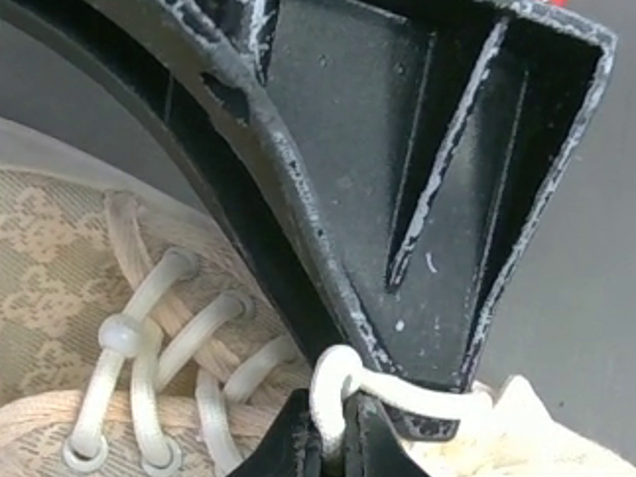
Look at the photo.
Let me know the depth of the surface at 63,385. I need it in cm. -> 17.3 cm
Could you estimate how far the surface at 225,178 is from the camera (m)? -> 0.145 m
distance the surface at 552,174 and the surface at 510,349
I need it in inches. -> 5.4 in
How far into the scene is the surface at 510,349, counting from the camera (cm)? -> 26.0 cm
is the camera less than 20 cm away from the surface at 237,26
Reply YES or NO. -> YES
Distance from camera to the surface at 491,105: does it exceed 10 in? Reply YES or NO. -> NO
